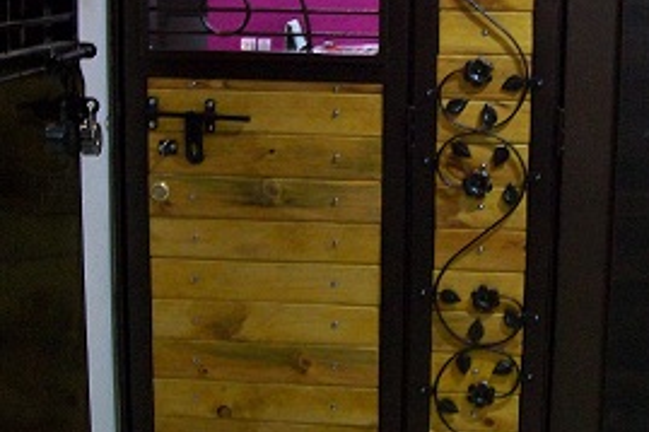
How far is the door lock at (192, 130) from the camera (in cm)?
243.9
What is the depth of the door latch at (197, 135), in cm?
243.9
